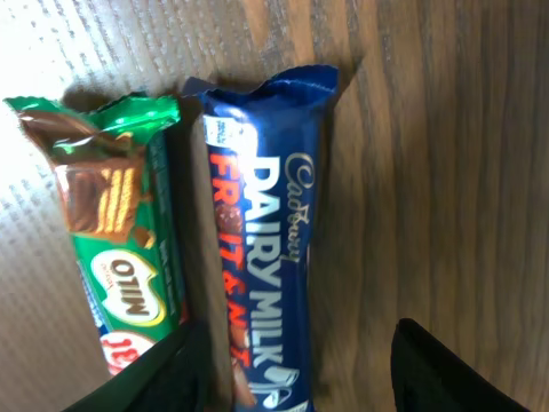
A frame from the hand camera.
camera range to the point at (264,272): 111 millimeters
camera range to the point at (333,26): 107 millimeters
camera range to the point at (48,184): 118 millimeters
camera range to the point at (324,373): 162 millimeters
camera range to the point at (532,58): 115 millimeters
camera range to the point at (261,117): 95 millimeters
